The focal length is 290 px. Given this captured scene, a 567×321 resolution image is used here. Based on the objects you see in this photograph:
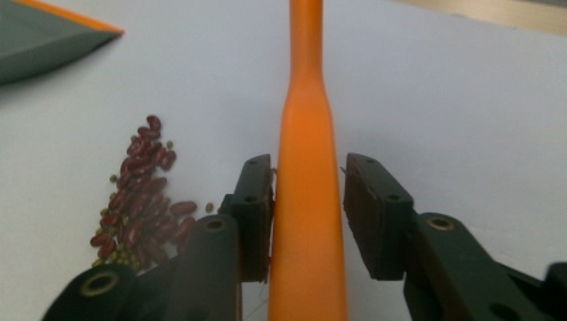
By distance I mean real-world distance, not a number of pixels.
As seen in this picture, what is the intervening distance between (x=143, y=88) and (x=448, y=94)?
0.24m

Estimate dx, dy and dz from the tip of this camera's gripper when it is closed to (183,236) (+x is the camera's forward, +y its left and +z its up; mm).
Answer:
(48, 64, -36)

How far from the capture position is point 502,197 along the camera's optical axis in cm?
16.9

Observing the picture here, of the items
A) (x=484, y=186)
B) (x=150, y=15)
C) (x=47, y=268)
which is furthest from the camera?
(x=150, y=15)

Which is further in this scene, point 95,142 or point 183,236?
point 95,142

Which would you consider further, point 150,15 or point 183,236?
point 150,15

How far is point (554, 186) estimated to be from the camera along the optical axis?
173 mm

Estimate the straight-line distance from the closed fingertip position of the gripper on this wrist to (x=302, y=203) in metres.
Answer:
0.03

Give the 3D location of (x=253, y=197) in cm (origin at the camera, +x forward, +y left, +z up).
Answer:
(7.6, 0.8, -1.0)

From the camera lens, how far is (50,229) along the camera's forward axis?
0.17m

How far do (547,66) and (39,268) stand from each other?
1.240 feet

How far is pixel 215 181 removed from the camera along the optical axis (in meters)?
0.18

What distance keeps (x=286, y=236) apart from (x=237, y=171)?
4.44 inches

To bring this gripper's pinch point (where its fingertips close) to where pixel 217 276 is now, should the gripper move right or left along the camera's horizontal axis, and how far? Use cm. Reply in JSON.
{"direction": "left", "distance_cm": 2.0}

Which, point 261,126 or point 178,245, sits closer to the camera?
point 178,245

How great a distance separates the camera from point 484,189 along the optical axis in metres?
0.17

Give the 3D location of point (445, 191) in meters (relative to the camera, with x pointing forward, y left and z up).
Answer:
(0.173, -0.097, -0.019)

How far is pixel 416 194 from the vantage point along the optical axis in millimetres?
172

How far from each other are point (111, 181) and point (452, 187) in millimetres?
212

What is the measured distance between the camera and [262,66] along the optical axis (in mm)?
247

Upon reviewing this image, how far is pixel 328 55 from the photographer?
0.827 feet

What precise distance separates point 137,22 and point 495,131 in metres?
0.33

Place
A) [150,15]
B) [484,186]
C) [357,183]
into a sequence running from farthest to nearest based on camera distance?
1. [150,15]
2. [484,186]
3. [357,183]

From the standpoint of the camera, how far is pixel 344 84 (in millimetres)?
229

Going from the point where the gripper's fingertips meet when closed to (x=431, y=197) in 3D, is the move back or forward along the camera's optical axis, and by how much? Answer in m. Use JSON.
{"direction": "forward", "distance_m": 0.059}

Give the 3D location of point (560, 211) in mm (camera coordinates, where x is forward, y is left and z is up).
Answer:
(163, -157, -29)

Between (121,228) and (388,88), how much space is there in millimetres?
207
